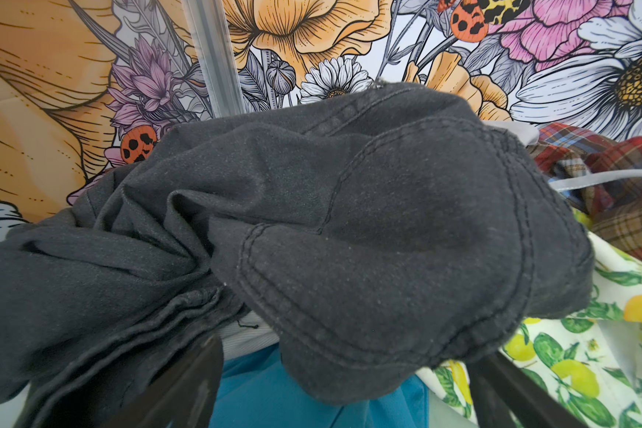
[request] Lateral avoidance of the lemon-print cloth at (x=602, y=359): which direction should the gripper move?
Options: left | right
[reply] left
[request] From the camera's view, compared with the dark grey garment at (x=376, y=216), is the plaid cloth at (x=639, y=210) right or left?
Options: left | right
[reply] right
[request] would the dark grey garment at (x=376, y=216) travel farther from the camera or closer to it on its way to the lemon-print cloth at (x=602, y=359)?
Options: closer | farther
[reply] farther
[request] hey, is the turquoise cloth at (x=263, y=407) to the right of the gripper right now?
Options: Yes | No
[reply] No
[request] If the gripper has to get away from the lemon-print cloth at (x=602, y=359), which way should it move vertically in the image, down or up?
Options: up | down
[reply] up
